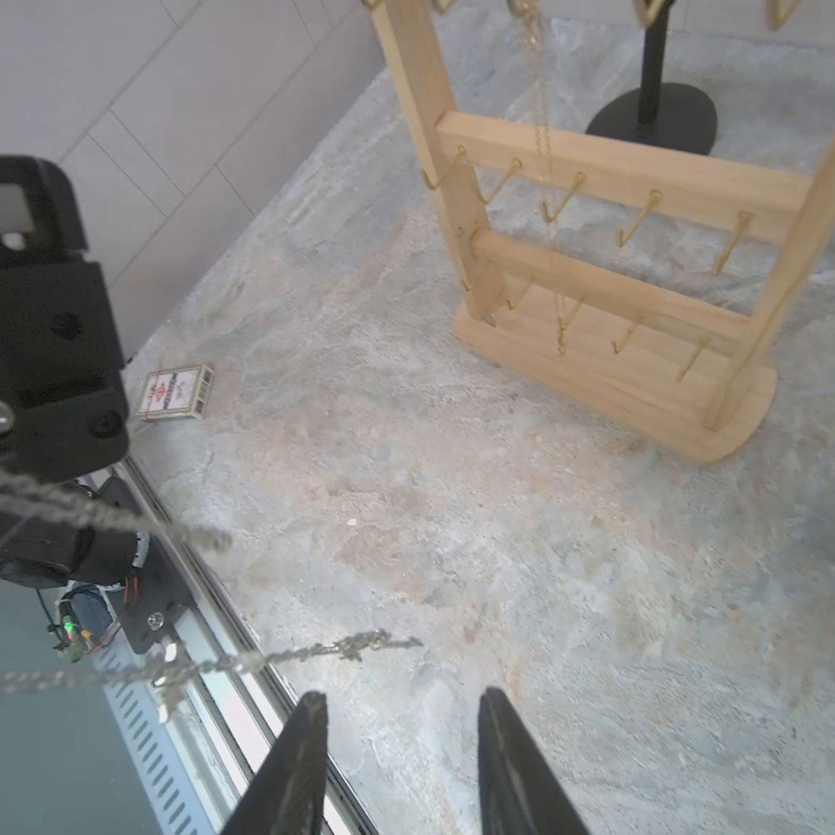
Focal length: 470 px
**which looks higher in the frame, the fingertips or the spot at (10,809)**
the fingertips

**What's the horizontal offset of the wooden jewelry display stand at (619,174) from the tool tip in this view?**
right by 10.8 cm

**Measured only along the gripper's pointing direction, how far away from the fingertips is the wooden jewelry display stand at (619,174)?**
around 20.4 cm

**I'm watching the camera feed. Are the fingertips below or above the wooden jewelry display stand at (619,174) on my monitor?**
below

